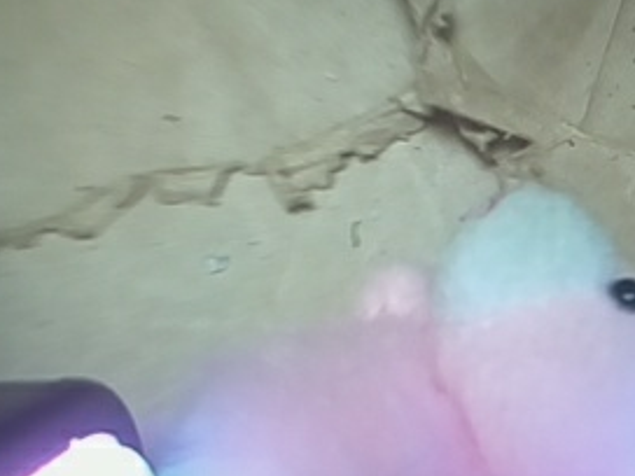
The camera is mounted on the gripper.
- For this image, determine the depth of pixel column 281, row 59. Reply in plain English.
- 10.3 cm or so.
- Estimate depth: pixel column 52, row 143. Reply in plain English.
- Estimated at 10.2 cm.
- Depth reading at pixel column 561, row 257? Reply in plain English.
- Estimated at 9.2 cm.
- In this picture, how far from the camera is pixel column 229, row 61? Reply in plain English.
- It's roughly 10.4 cm from the lens.
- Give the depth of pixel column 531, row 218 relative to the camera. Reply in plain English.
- 9.4 cm or so.
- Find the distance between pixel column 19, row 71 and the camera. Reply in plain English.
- Estimated at 10.5 cm.
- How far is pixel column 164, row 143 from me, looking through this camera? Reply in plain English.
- The camera is 10.1 cm from pixel column 164, row 143.
